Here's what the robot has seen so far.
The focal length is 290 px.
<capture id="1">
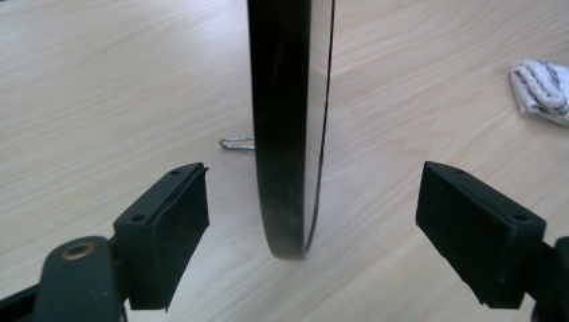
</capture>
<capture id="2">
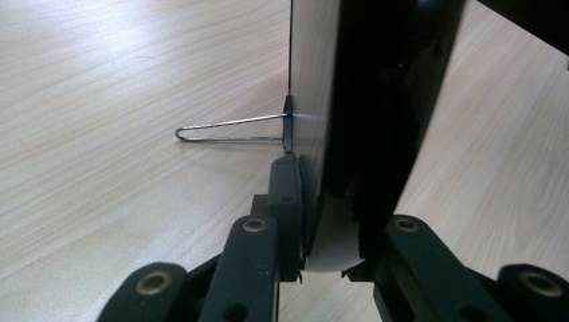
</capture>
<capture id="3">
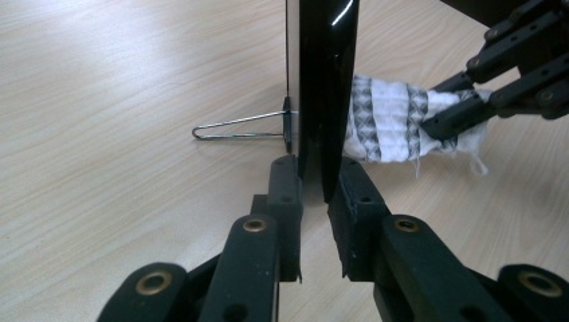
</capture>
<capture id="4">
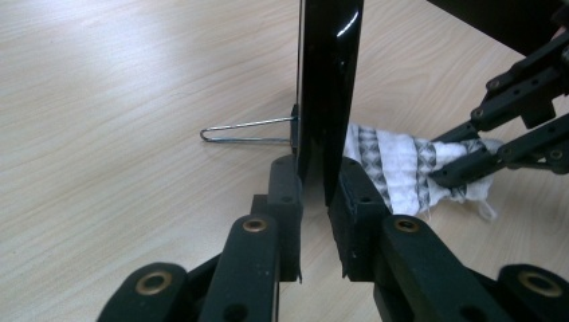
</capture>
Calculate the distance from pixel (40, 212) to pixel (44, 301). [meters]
0.053

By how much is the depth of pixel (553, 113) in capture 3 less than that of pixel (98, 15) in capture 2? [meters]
0.073

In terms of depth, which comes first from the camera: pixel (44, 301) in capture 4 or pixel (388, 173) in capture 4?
pixel (44, 301) in capture 4

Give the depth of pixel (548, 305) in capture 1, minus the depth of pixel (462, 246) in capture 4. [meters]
-0.157

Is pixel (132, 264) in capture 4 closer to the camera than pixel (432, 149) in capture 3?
yes

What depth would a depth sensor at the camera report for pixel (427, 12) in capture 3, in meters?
0.428

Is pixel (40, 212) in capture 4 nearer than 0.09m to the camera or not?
no

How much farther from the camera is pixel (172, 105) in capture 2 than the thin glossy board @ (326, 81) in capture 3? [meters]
0.137

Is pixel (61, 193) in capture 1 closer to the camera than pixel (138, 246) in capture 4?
no

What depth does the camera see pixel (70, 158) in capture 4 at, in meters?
0.197

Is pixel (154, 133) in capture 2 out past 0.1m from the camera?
yes

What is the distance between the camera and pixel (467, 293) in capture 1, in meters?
0.211

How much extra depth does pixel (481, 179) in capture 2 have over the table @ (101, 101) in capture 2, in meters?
0.038

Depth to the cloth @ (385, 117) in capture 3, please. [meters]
0.201

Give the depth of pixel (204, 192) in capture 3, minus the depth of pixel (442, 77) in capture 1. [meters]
-0.111

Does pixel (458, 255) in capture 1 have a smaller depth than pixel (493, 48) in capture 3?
yes

